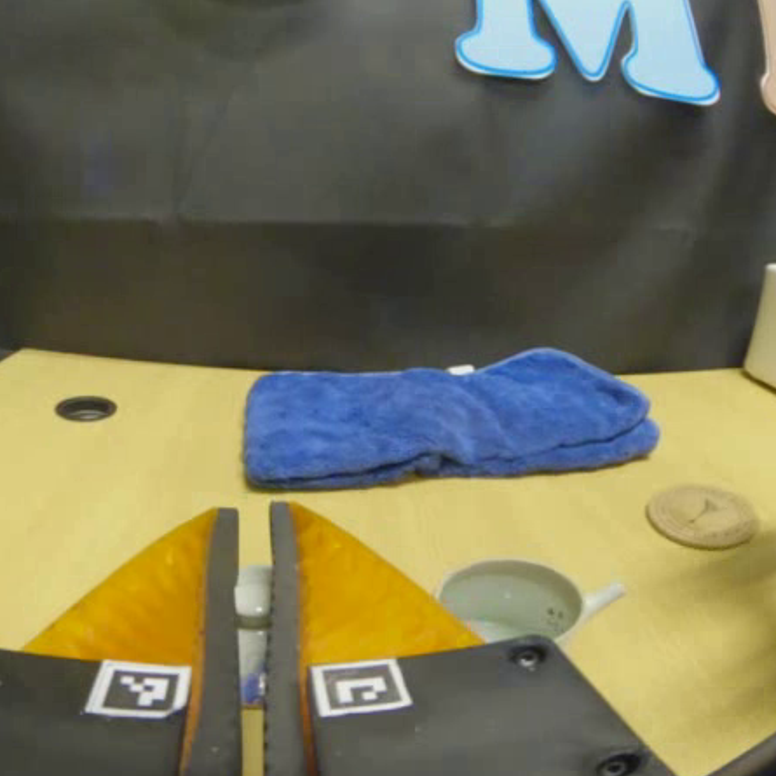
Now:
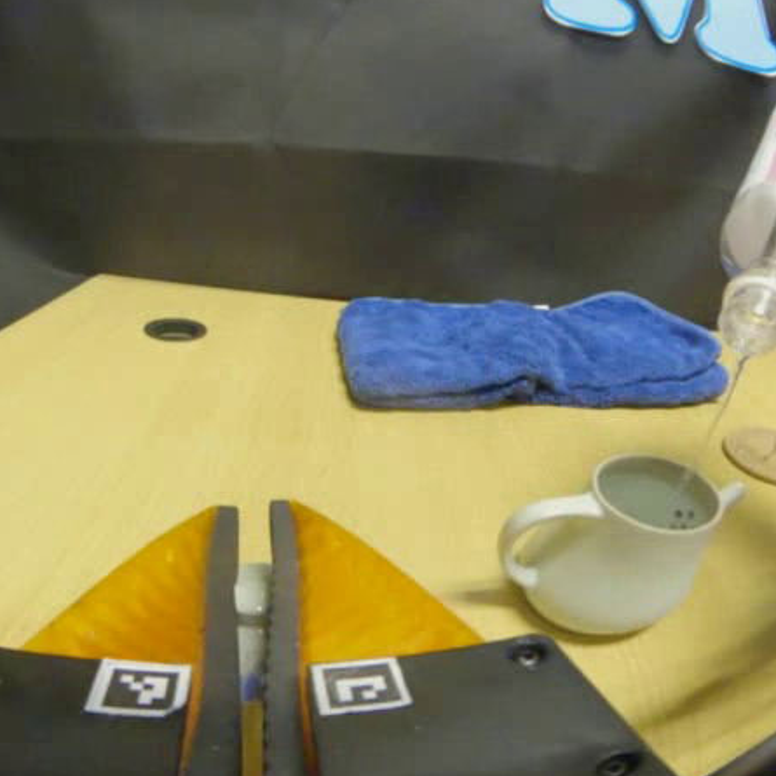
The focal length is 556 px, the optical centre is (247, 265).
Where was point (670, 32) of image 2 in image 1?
[594, 69]
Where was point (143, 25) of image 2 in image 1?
[48, 98]
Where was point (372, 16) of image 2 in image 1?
[275, 79]
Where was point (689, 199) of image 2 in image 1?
[619, 244]
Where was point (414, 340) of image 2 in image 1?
[314, 419]
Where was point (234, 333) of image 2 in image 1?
[144, 411]
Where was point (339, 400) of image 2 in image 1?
[236, 481]
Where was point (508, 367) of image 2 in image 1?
[407, 445]
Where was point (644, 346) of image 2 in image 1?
[565, 407]
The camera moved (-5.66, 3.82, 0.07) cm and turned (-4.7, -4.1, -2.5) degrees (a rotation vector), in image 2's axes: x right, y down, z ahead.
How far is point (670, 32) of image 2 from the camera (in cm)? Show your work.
Same point in image 1: (594, 69)
Lens distortion: too large to triangulate
Depth ≈ 48.7 cm
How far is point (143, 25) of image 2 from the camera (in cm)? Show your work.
Same point in image 1: (48, 98)
Lens distortion: too large to triangulate
Depth ≈ 57.5 cm
